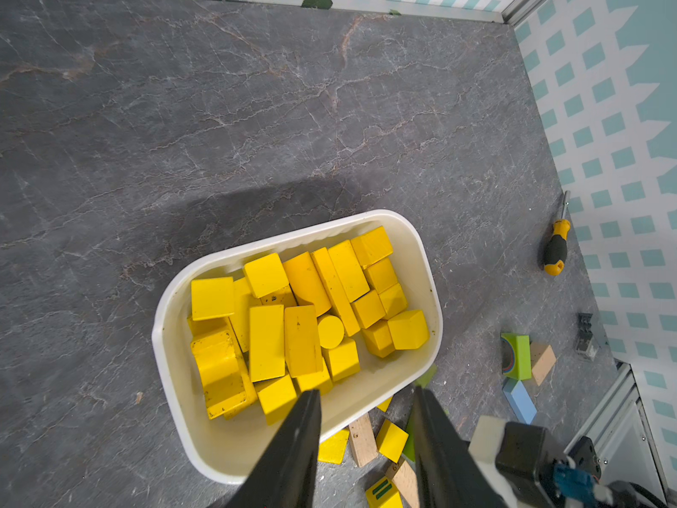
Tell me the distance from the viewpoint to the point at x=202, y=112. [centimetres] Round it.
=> Approximately 29 cm
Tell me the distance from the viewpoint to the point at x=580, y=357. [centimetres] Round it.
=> Approximately 49 cm
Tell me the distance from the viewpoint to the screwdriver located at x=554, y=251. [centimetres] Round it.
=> Approximately 46 cm
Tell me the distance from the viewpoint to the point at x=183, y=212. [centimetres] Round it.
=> Approximately 28 cm
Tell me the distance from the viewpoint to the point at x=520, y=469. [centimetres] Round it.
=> Approximately 16 cm
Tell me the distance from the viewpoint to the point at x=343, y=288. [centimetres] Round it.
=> Approximately 30 cm
